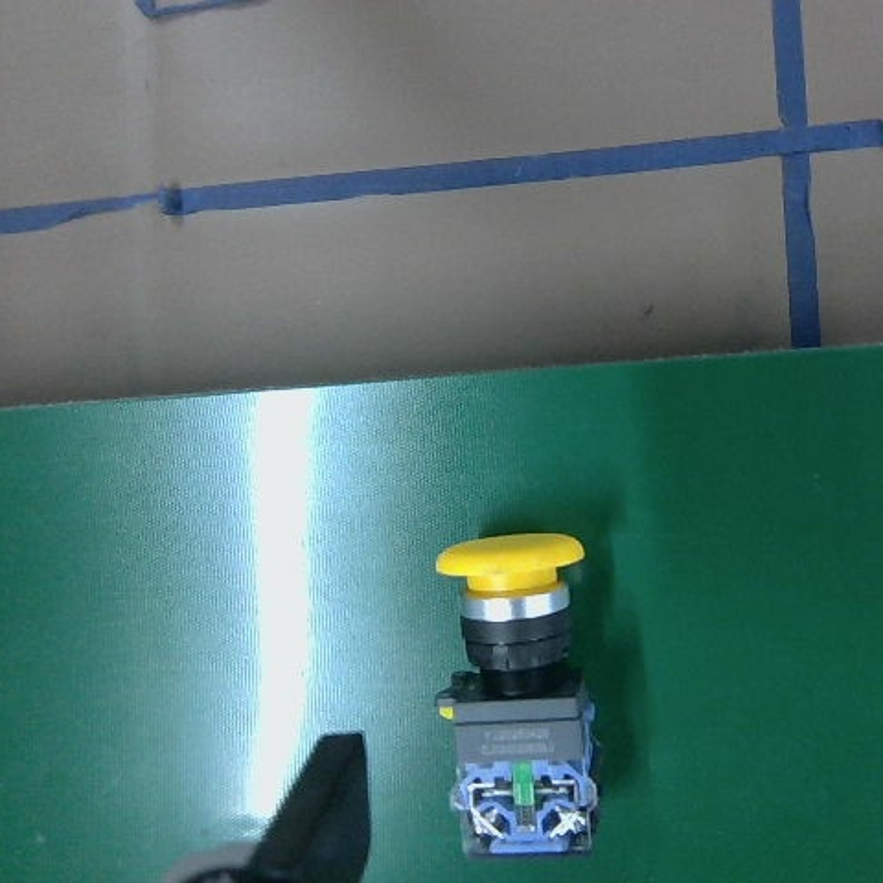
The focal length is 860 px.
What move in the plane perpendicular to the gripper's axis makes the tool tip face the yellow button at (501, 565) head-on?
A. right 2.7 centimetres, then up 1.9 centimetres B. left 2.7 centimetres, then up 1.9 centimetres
B
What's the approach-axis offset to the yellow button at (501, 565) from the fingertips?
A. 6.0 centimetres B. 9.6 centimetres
A
